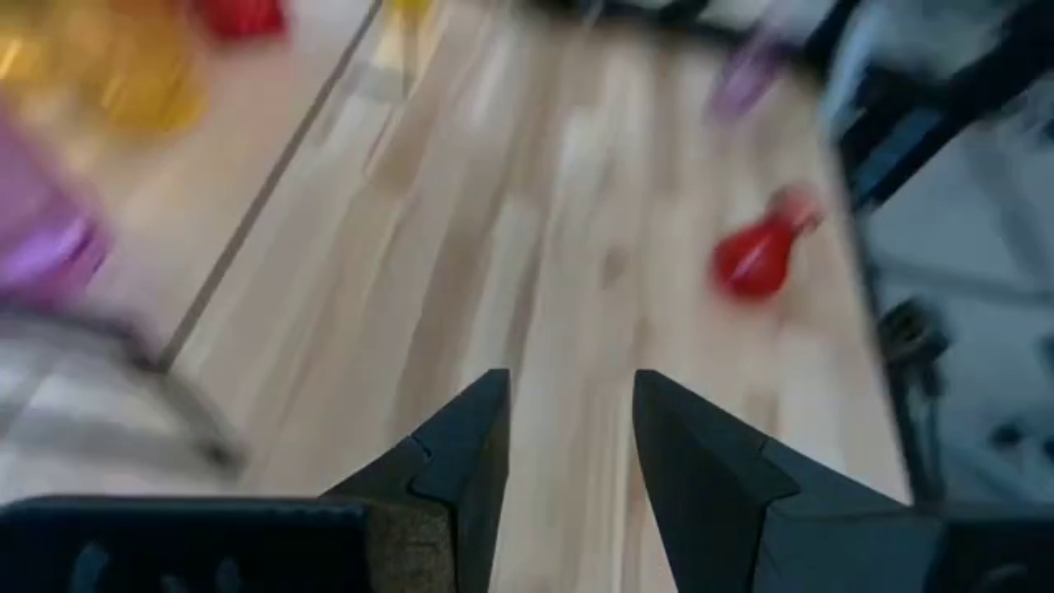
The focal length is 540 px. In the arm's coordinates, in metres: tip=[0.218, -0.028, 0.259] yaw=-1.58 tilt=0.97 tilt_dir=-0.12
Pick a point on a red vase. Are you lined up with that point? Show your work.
Red vase: pixel (751, 252)
Going straight down, the gripper lands at: (477, 580)
Error right in the picture ≈ 0.215 m
Error up in the picture ≈ 0.248 m
Picture right, in the arm's axes = (cos(yaw), sin(yaw)) = (cos(-1.58), sin(-1.58)) = (-0.009, -1.000)
Picture up, in the arm's axes = (-sin(yaw), cos(yaw)) = (1.000, -0.009)
Move = error right * picture right + error up * picture up = 0.215 * (-0.009, -1.000) + 0.248 * (1.000, -0.009) = (0.246, -0.217) m
Goal = tip + move = (0.218, -0.028) + (0.246, -0.217) = (0.464, -0.245) m
Length of the move = sqrt(0.246^2 + (-0.217)^2) = 0.328 m
Lined up (within 0.02 m)? 0.328 >= 0.02, so no
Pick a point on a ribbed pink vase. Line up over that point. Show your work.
Ribbed pink vase: pixel (53, 236)
Going straight down, the gripper lands at: (477, 580)
Error right in the picture ≈ -0.194 m
Error up in the picture ≈ 0.099 m
Picture right, in the arm's axes = (cos(yaw), sin(yaw)) = (cos(-1.58), sin(-1.58)) = (-0.009, -1.000)
Picture up, in the arm's axes = (-sin(yaw), cos(yaw)) = (1.000, -0.009)
Move = error right * picture right + error up * picture up = -0.194 * (-0.009, -1.000) + 0.099 * (1.000, -0.009) = (0.101, 0.193) m
Goal = tip + move = (0.218, -0.028) + (0.101, 0.193) = (0.319, 0.165) m
Length of the move = sqrt(0.101^2 + 0.193^2) = 0.218 m
Lined up already (within 0.02 m)? 0.218 >= 0.02, so no
